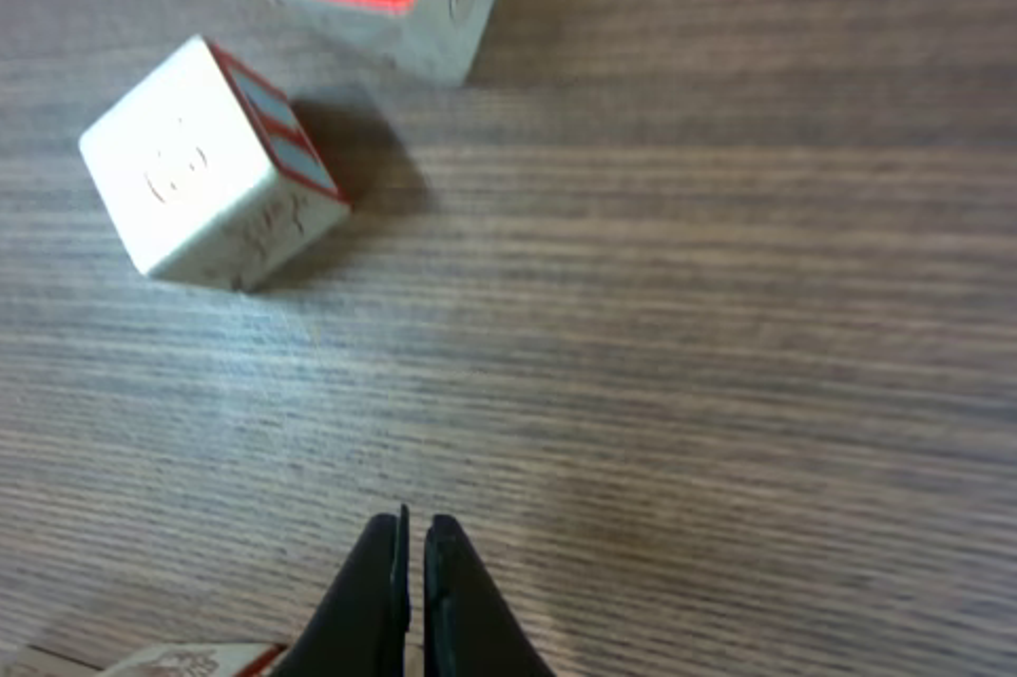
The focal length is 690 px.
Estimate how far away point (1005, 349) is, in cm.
9.9
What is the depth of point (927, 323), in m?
0.103
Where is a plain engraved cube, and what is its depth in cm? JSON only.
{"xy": [218, 190], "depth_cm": 11.0}
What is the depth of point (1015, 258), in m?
0.100
